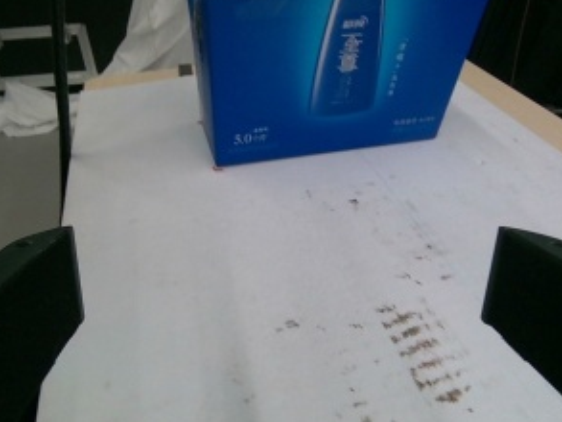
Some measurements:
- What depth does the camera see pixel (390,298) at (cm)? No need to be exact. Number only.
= 31
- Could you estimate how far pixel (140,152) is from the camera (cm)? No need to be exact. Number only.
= 43
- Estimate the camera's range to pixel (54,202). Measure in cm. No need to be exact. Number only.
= 133
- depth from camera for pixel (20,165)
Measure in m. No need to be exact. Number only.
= 1.47
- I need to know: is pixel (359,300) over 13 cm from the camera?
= Yes
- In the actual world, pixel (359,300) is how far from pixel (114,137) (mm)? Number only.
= 319
